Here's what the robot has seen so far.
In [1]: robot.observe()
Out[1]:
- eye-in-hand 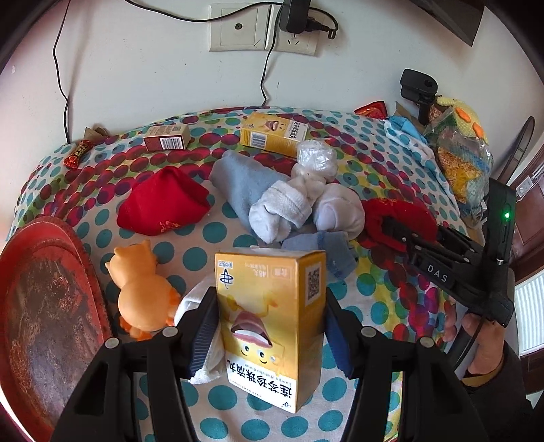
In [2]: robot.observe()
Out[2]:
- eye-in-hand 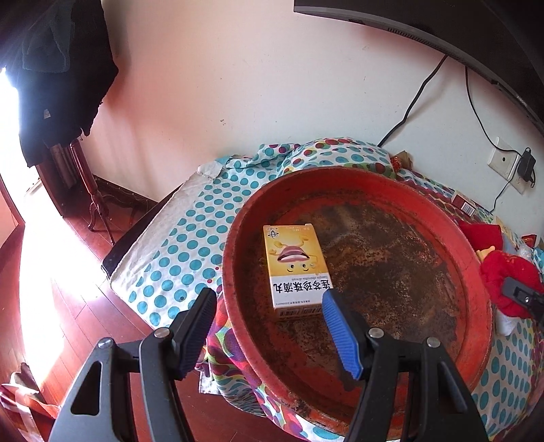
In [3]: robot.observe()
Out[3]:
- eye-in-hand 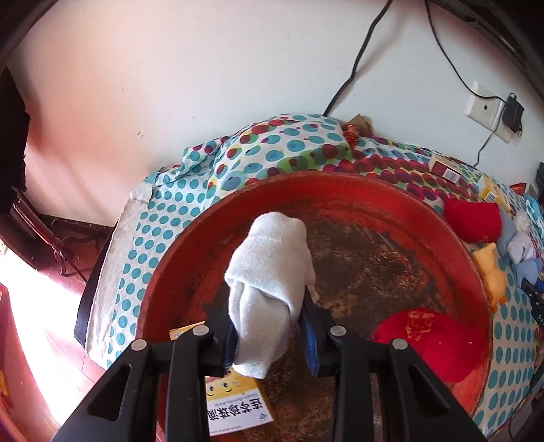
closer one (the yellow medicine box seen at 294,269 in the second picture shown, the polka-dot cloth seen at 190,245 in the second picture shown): The yellow medicine box
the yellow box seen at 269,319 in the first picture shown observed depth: 8.5 centimetres
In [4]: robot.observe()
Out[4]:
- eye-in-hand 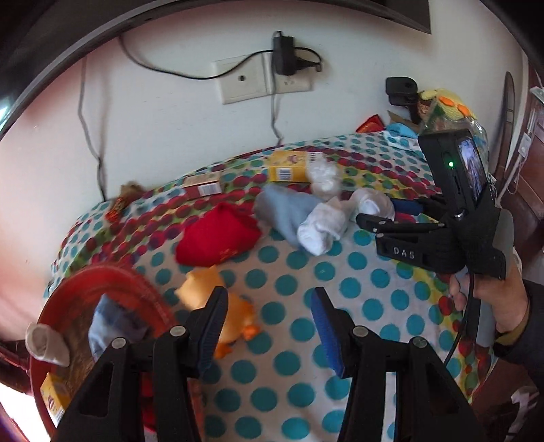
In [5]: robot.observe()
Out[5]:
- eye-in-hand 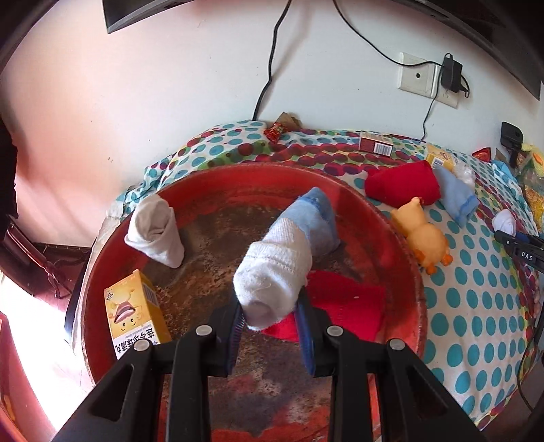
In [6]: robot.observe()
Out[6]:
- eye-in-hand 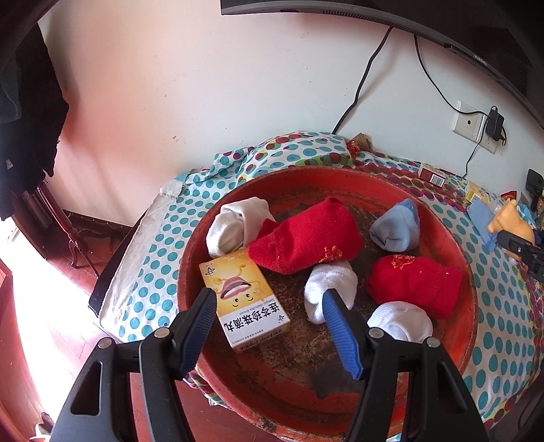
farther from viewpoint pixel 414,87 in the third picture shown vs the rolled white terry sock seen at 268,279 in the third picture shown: Pixel 414,87 in the third picture shown
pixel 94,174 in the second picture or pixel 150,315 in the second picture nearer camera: Pixel 150,315 in the second picture
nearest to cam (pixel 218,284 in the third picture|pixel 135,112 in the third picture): Pixel 218,284 in the third picture
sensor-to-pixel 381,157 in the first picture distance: 30.6 centimetres
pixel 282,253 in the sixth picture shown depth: 17.8 centimetres
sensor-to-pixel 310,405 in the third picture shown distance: 12.1 centimetres
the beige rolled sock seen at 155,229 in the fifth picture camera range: 17.1 centimetres
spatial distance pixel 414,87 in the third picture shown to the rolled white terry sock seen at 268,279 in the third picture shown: 40.3 centimetres
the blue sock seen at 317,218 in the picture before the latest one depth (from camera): 17.4 centimetres
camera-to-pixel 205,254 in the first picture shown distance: 19.4 centimetres
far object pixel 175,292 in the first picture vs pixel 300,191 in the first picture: Pixel 300,191 in the first picture
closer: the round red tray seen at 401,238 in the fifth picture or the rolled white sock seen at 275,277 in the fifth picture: The rolled white sock
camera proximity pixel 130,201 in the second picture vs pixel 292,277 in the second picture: Pixel 292,277 in the second picture
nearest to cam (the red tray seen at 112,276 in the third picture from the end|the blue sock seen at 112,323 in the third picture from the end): The blue sock
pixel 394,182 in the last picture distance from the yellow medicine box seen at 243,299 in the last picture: 33.9 centimetres
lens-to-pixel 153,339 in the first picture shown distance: 6.6 centimetres
